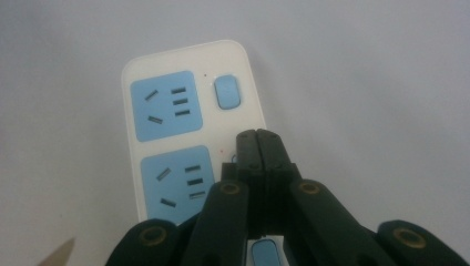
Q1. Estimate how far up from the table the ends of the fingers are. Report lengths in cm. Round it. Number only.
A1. 4

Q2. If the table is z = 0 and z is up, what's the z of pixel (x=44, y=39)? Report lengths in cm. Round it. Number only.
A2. 0

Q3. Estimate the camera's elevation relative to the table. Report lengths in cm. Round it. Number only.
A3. 15

